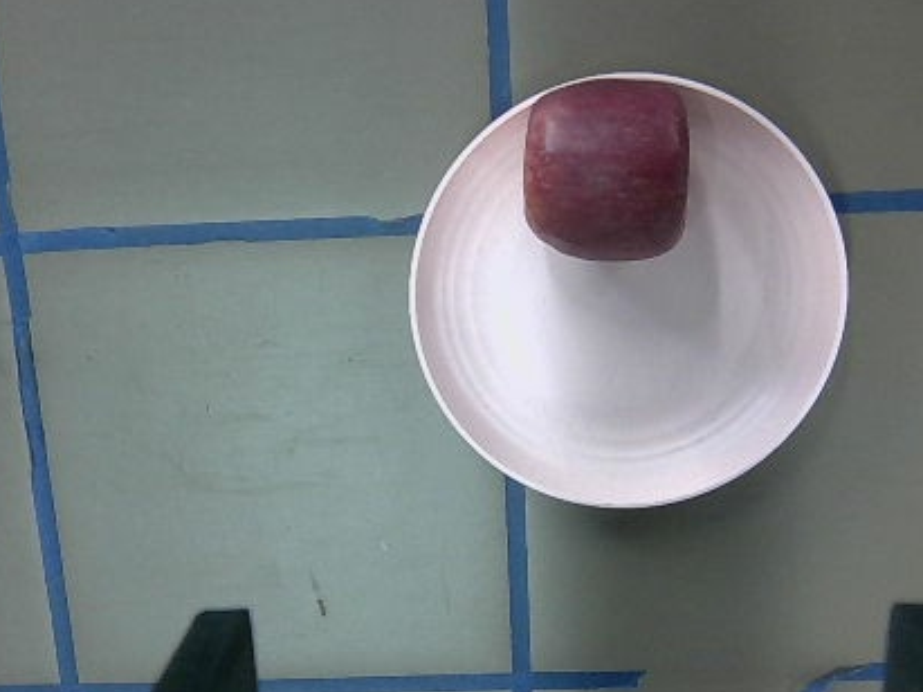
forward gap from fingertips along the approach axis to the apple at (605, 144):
27.0 centimeters
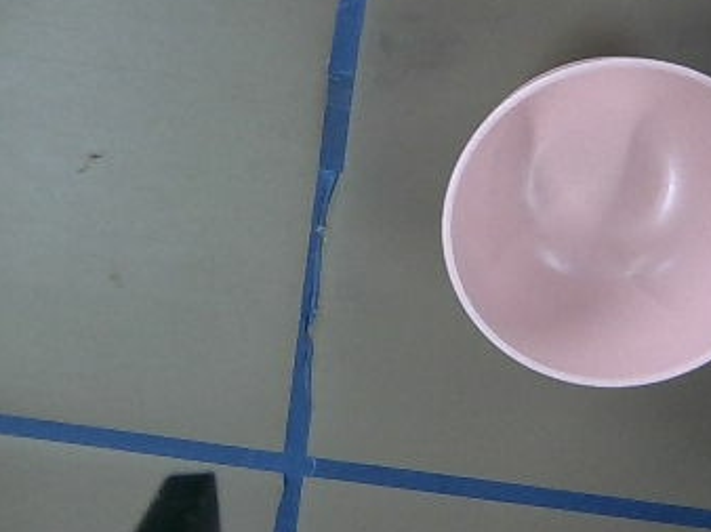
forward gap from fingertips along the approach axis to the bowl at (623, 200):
22.2 centimeters
